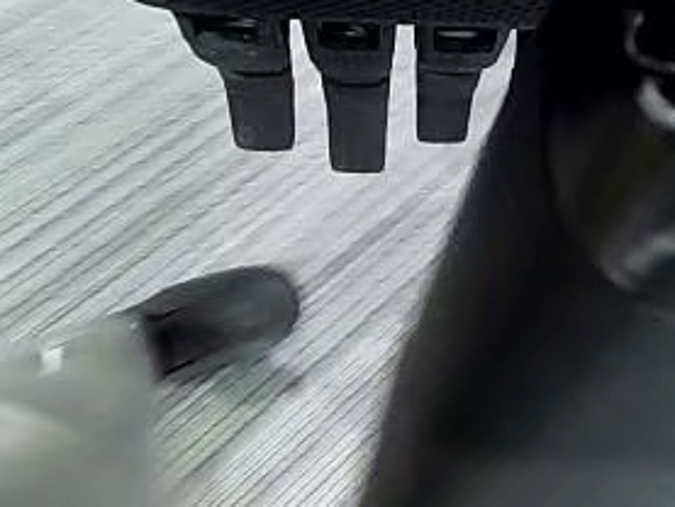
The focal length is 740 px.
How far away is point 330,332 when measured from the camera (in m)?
0.646

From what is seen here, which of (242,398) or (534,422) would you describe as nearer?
(534,422)

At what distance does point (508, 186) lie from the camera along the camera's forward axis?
0.236 ft

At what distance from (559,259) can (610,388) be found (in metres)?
0.013

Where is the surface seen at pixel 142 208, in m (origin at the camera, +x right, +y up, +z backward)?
(-0.154, 0.039, -0.627)

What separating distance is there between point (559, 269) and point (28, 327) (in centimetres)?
60.0

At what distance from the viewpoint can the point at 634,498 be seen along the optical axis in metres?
0.072

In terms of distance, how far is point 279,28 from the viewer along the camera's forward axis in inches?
4.94

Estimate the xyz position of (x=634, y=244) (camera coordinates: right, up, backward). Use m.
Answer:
(0.025, 0.001, -0.060)

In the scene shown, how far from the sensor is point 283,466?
641 millimetres

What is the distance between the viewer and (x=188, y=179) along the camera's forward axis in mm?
631

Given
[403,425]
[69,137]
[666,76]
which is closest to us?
[666,76]

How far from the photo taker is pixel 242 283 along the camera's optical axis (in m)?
0.606

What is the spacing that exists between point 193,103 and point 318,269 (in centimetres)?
17.3

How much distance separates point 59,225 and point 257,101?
496 millimetres

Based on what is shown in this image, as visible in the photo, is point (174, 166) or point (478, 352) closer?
point (478, 352)

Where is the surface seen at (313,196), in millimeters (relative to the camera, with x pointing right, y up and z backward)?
(-20, 50, -644)

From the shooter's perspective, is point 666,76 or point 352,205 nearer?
point 666,76

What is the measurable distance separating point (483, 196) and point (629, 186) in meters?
0.020

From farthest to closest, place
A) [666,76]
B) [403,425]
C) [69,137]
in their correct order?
[69,137], [403,425], [666,76]

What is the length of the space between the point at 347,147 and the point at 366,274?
0.458 meters

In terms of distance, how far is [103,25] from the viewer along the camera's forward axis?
62.5 centimetres

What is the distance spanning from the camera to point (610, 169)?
6.1 centimetres
